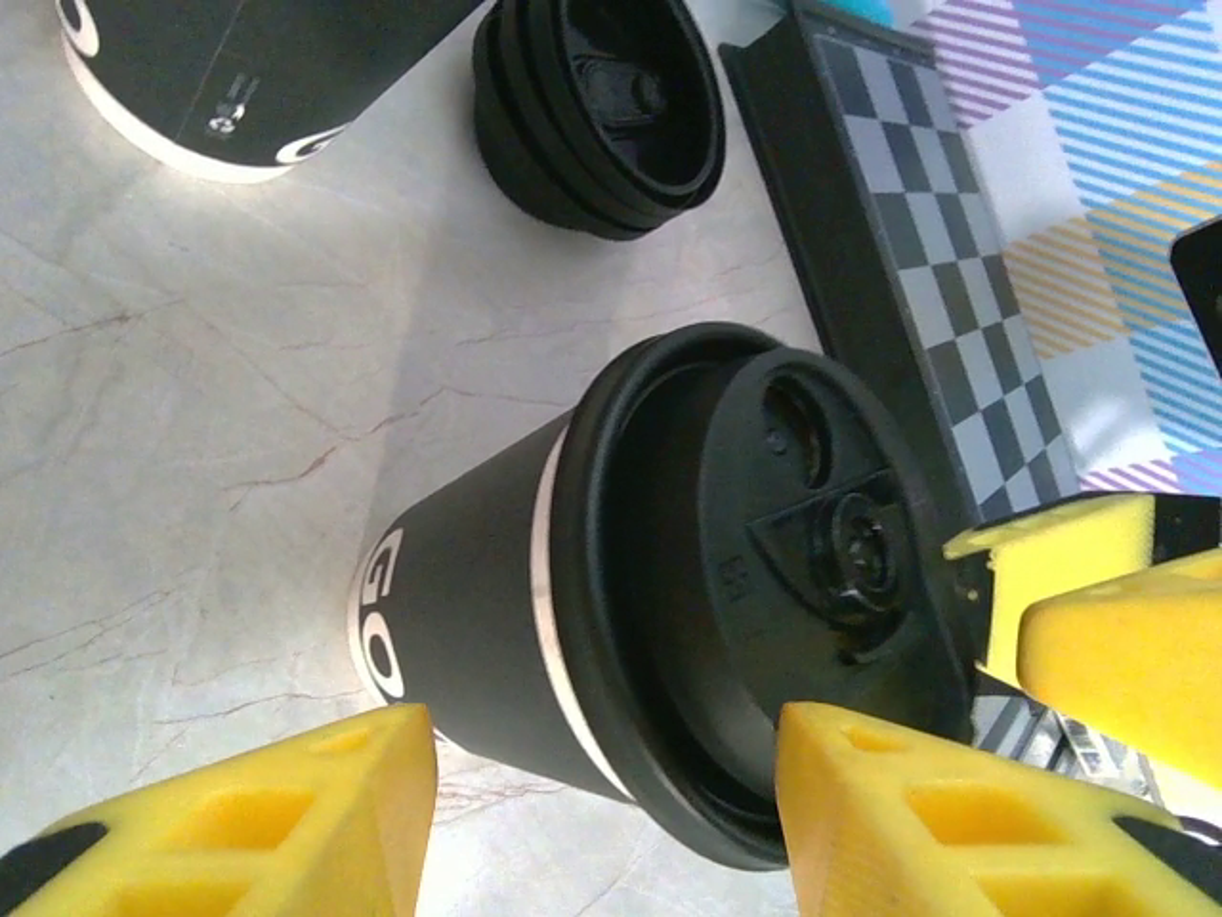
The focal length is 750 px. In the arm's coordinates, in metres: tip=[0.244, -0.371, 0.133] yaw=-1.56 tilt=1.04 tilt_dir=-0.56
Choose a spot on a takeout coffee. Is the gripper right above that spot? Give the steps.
Takeout coffee: at (478, 612)
Going straight down, the gripper lands at: (272, 745)
Offset right in the picture ~ 0.004 m
Offset up in the picture ~ 0.022 m
Picture right, in the arm's axes = (cos(yaw), sin(yaw)) = (cos(-1.56), sin(-1.56)) = (0.011, -1.000)
Picture up, in the arm's axes = (-sin(yaw), cos(yaw)) = (1.000, 0.011)
Move = offset right * picture right + offset up * picture up = 0.004 * (0.011, -1.000) + 0.022 * (1.000, 0.011) = (0.022, -0.004) m
Goal = tip + move = (0.244, -0.371) + (0.022, -0.004) = (0.266, -0.375) m
Distance to move = sqrt(0.022**2 + (-0.004)**2) = 0.022 m
Lined up (within 0.02 m)? 0.022 >= 0.02, so no
